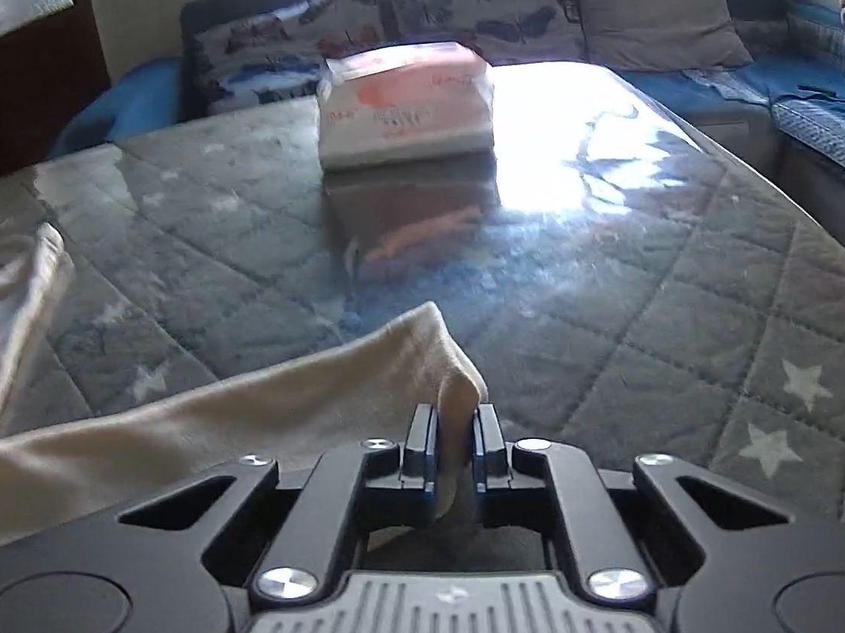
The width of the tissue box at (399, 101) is 11.8 cm.
